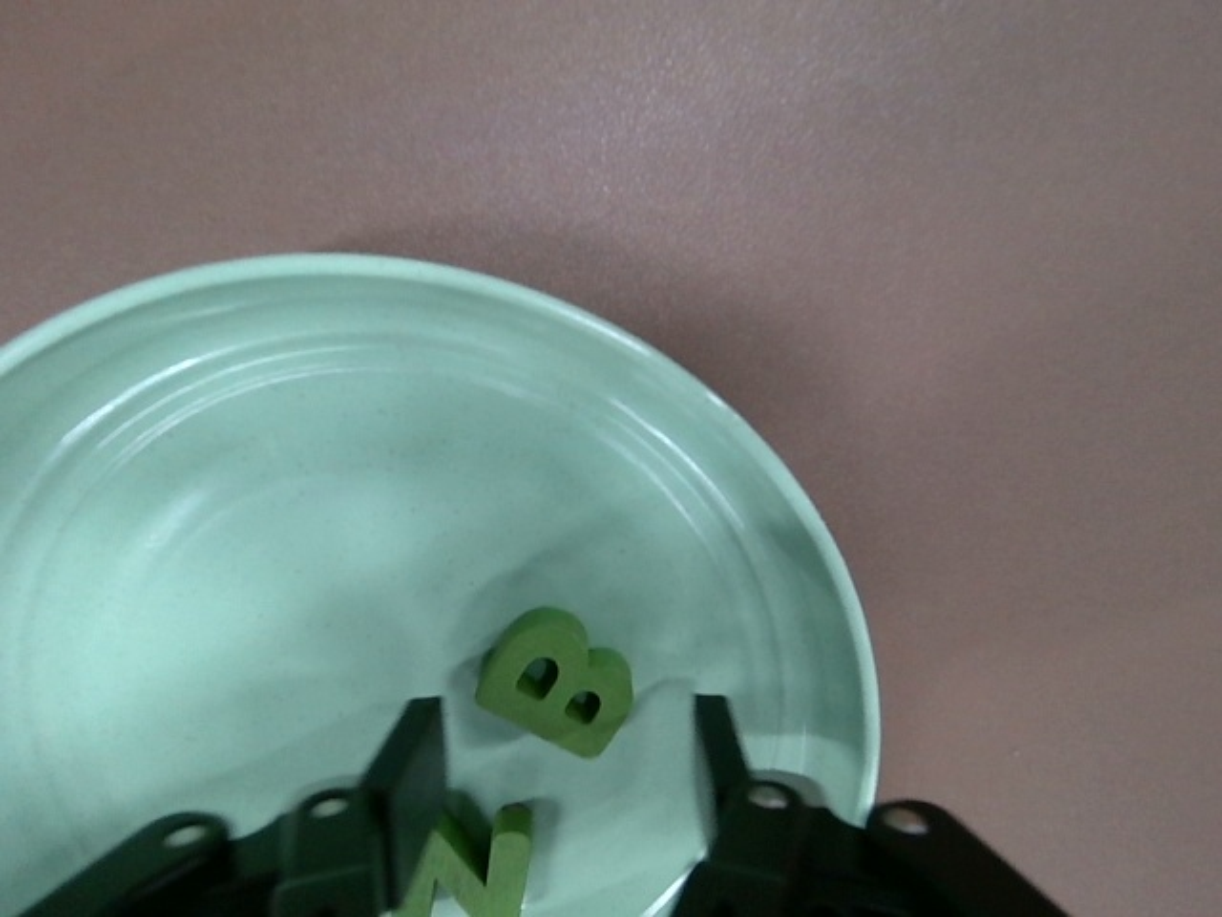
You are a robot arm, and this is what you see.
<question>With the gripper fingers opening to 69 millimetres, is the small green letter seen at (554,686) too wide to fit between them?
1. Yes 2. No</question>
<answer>2.</answer>
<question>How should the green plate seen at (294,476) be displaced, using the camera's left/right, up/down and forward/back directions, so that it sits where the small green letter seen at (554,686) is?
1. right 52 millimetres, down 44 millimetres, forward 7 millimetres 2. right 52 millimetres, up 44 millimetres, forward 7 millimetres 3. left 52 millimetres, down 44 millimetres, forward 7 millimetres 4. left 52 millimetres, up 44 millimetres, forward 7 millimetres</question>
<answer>1.</answer>
